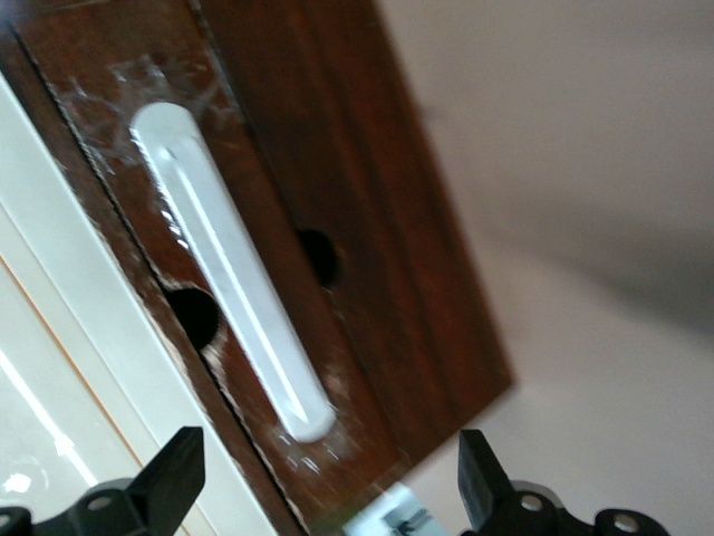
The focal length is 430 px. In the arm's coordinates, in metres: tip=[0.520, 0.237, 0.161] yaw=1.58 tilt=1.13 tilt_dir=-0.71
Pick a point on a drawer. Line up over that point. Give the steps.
Drawer: at (335, 202)
Spot straight below the gripper: (605, 217)
Error right in the picture ≈ -0.118 m
Error up in the picture ≈ -0.027 m (measured in the arm's xy plane; from this camera angle, the point appears above the landing spot)
Picture right, in the arm's axes = (cos(yaw), sin(yaw)) = (cos(1.58), sin(1.58)) = (-0.009, 1.000)
Picture up, in the arm's axes = (-sin(yaw), cos(yaw)) = (-1.000, -0.009)
Move = error right · picture right + error up · picture up = -0.118 · (-0.009, 1.000) + (-0.027) · (-1.000, -0.009) = (0.028, -0.118) m
Goal = tip + move = (0.520, 0.237) + (0.028, -0.118) = (0.548, 0.119) m
Length of the move = √(0.028² + (-0.118)²) = 0.121 m
Lined up to begin with (within 0.02 m)? 0.121 ≥ 0.02, so no
